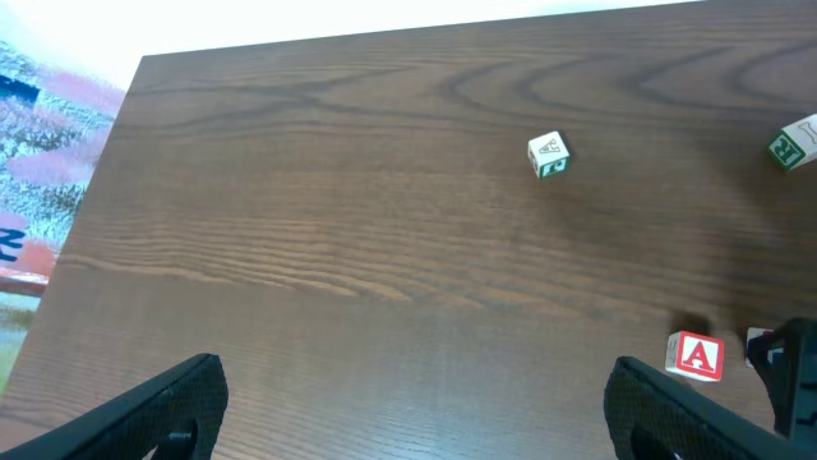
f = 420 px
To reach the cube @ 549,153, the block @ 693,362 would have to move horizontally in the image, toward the left.
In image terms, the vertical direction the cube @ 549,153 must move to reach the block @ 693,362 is down.
